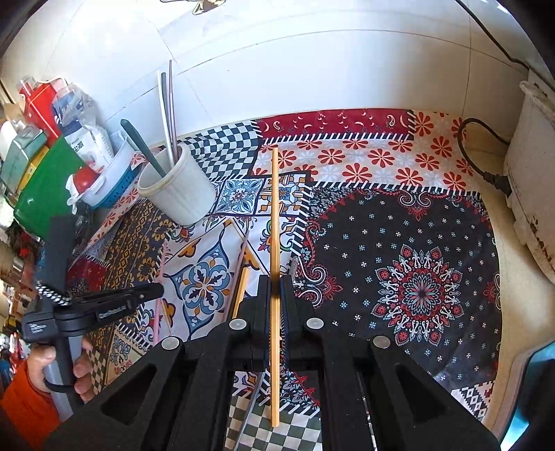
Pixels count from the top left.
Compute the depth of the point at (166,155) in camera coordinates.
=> The depth is 10.9 inches.
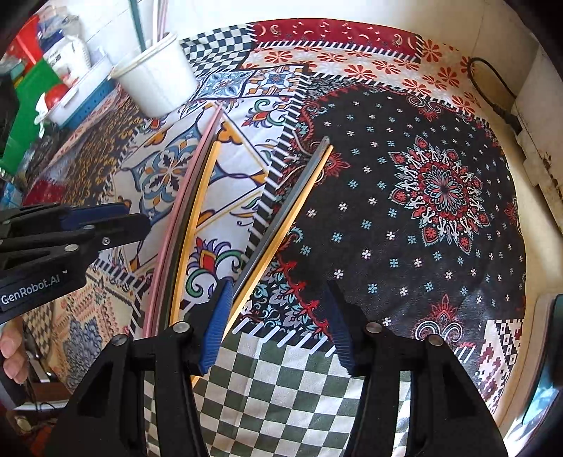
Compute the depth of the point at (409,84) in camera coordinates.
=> The depth is 7.1 inches.
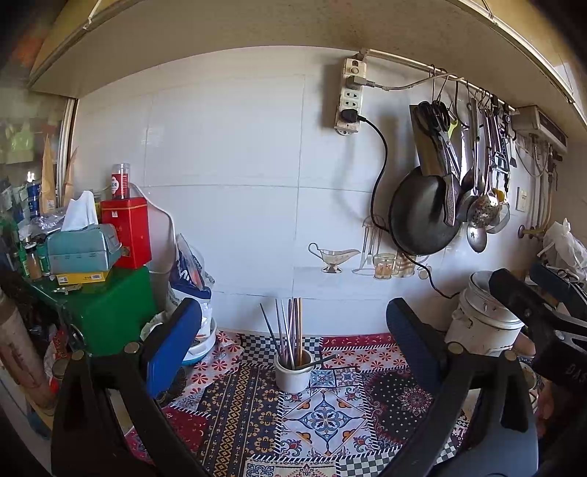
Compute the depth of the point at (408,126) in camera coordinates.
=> The depth is 18.8 inches.
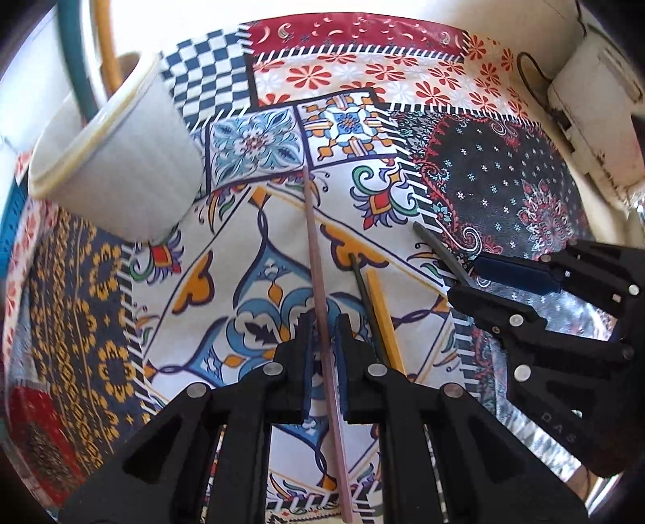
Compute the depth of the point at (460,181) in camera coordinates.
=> The depth is 6.1 inches.
